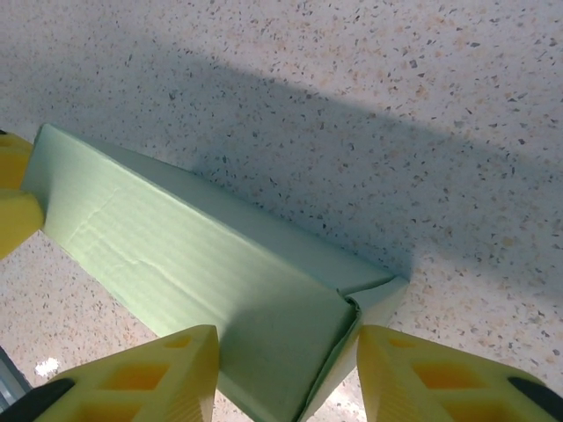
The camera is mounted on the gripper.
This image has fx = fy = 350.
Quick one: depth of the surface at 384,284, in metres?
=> 0.132 m.
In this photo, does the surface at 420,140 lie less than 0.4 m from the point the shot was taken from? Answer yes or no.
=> Yes.
